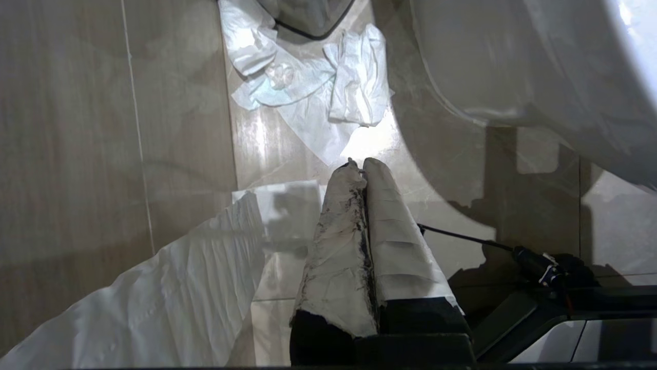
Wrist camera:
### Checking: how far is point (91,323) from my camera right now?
11.8 cm

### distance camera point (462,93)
52.4 cm

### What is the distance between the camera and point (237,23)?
52.6 cm

